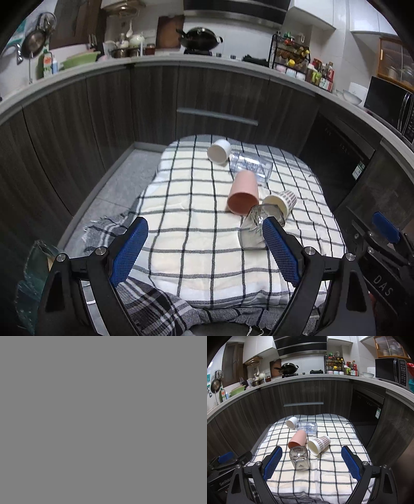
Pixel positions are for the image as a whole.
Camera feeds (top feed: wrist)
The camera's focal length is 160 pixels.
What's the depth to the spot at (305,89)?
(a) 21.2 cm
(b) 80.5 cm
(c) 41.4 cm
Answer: b
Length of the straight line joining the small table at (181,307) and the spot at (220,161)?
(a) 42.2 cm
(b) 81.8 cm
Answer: a
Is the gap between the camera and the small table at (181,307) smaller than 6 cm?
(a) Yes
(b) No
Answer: b
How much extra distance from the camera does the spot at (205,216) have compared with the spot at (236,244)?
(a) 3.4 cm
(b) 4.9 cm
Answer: b
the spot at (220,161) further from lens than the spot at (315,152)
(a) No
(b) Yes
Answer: a
